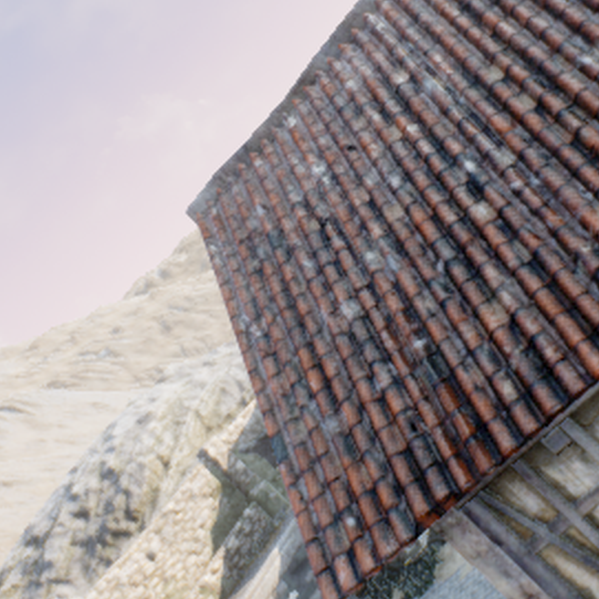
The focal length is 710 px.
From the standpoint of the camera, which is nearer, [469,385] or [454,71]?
[469,385]

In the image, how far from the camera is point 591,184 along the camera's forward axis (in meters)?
4.42

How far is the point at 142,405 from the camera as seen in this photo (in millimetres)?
36065

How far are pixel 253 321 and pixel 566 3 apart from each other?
3.78 m

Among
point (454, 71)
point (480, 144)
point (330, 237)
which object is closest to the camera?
point (480, 144)

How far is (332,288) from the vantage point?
5941mm

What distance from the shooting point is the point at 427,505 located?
15.8 feet

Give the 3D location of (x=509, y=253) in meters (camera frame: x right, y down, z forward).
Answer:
(1.44, -0.34, 4.76)

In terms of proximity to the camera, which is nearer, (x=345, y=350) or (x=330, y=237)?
(x=345, y=350)

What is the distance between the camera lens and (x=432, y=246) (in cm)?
527

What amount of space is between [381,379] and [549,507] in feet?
4.50

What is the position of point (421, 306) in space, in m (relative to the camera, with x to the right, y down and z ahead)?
(0.90, 0.01, 5.20)

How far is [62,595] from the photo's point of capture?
27787mm

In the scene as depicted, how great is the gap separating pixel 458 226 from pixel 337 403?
1.65 metres

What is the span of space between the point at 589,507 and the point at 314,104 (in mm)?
4232

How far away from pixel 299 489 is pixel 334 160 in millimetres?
2798

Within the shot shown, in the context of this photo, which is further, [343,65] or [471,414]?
[343,65]

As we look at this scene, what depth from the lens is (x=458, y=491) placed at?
4681 millimetres

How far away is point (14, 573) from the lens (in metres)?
32.0

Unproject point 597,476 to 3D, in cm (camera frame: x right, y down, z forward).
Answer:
(186, 106, 454)

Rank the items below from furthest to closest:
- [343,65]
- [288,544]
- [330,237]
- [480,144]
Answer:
[288,544] → [343,65] → [330,237] → [480,144]

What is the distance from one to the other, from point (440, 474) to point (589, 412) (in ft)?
3.36

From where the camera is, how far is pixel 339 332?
576 centimetres
